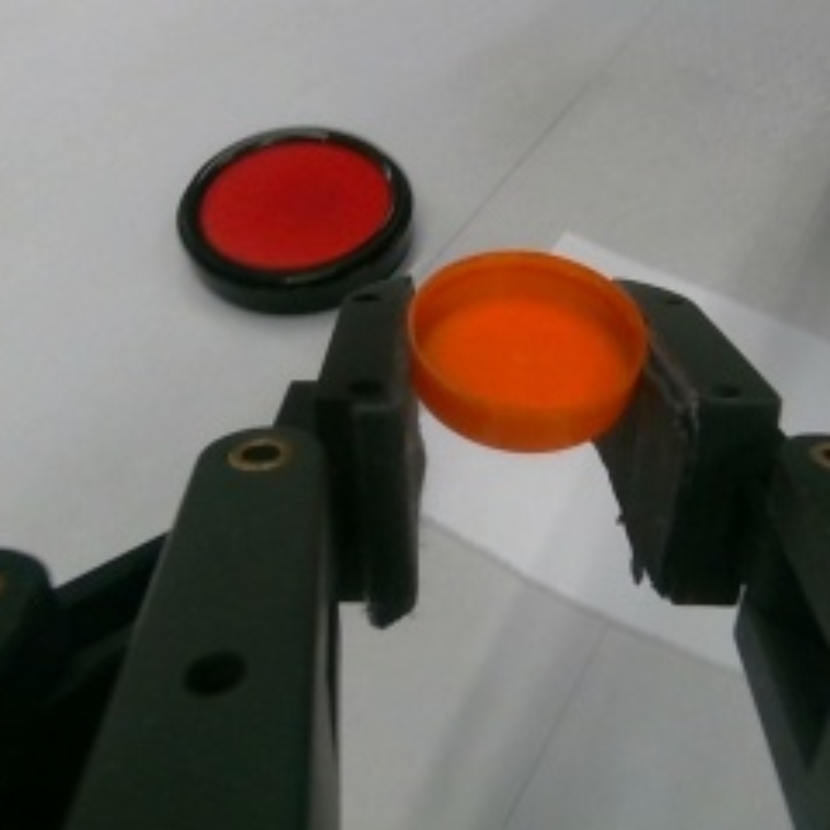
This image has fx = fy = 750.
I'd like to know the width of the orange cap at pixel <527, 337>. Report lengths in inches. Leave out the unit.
1.0
